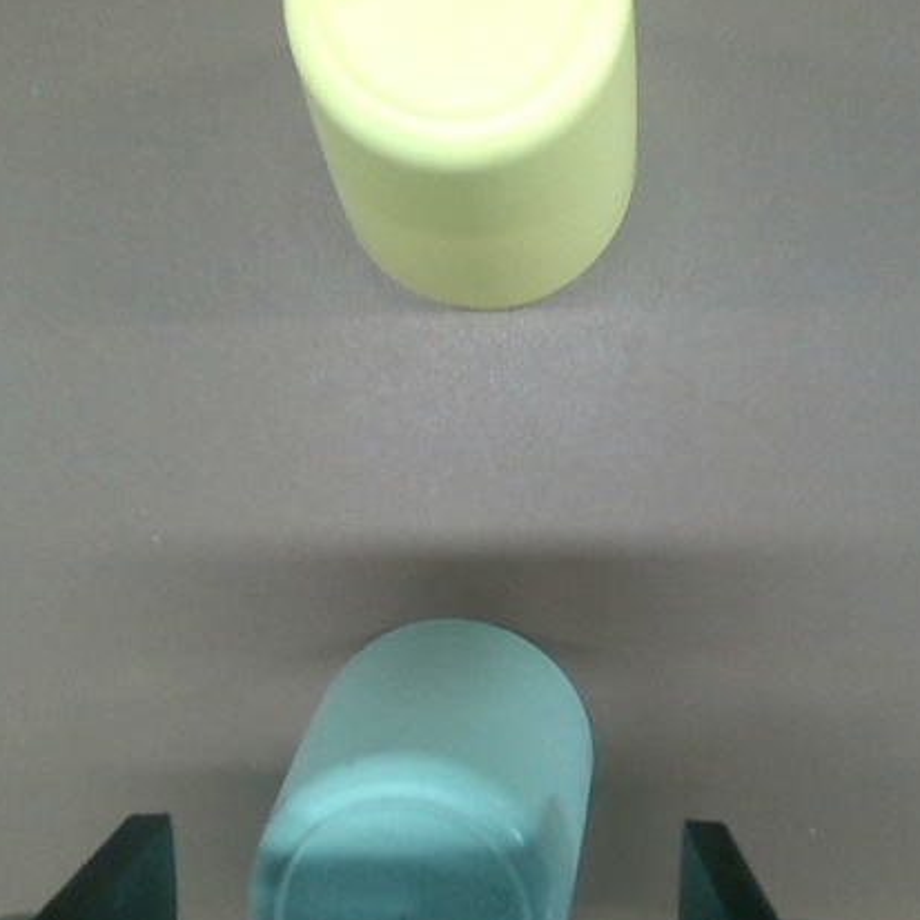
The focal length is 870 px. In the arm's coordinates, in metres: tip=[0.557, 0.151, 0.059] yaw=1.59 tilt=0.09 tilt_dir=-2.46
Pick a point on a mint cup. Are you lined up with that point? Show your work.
Mint cup: pixel (419, 863)
Spot straight below the gripper: (436, 842)
Gap right in the picture ≈ -0.001 m
Gap up in the picture ≈ 0.004 m
Picture right, in the arm's axes = (cos(yaw), sin(yaw)) = (cos(1.59), sin(1.59)) = (-0.019, 1.000)
Picture up, in the arm's axes = (-sin(yaw), cos(yaw)) = (-1.000, -0.019)
Move = gap right · picture right + gap up · picture up = -0.001 · (-0.019, 1.000) + 0.004 · (-1.000, -0.019) = (-0.004, -0.001) m
Goal = tip + move = (0.557, 0.151) + (-0.004, -0.001) = (0.553, 0.150) m
Length of the move = √((-0.004)² + (-0.001)²) = 0.004 m
Lined up (within 0.02 m)? 0.004 < 0.02, so yes
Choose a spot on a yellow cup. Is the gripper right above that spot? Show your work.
Yellow cup: pixel (464, 128)
Spot straight below the gripper: (436, 842)
Gap right in the picture ≈ 0.008 m
Gap up in the picture ≈ 0.125 m
Picture right, in the arm's axes = (cos(yaw), sin(yaw)) = (cos(1.59), sin(1.59)) = (-0.019, 1.000)
Picture up, in the arm's axes = (-sin(yaw), cos(yaw)) = (-1.000, -0.019)
Move = gap right · picture right + gap up · picture up = 0.008 · (-0.019, 1.000) + 0.125 · (-1.000, -0.019) = (-0.125, 0.006) m
Goal = tip + move = (0.557, 0.151) + (-0.125, 0.006) = (0.432, 0.157) m
Length of the move = √((-0.125)² + 0.006²) = 0.125 m
Lined up (within 0.02 m)? 0.125 ≥ 0.02, so no
